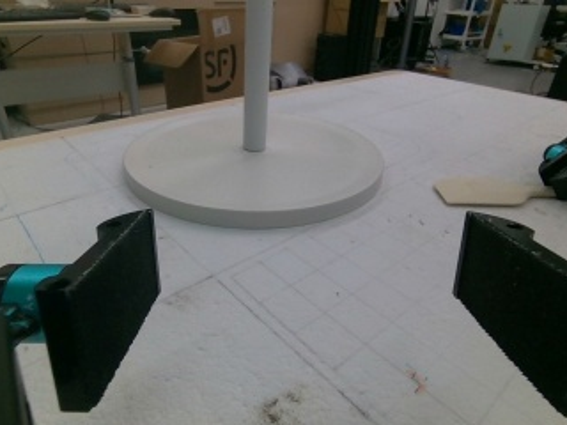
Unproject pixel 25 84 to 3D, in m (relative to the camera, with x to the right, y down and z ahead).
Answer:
(-1.109, -0.552, 1.601)

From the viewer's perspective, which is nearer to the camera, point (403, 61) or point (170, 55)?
point (170, 55)

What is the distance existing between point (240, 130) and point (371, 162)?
0.423 feet

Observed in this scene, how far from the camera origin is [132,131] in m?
0.377

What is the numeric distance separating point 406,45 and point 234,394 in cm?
443.4

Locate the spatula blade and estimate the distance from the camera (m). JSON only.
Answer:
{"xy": [482, 190], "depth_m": 0.300}

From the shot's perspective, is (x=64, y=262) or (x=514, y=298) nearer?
(x=514, y=298)

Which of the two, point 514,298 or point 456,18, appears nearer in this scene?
point 514,298

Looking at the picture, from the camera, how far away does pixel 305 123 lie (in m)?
0.387

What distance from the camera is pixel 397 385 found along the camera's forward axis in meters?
0.151

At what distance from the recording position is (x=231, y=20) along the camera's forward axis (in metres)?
1.816

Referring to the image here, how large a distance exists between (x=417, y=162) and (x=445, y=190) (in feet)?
0.180

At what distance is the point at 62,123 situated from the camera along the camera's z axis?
231.0cm

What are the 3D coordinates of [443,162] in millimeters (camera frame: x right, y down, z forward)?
(142, -45, 347)

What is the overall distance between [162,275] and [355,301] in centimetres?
9.9

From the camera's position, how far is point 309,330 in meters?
0.172

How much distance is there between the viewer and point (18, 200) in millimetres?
253

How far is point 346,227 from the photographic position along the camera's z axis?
24.5 cm
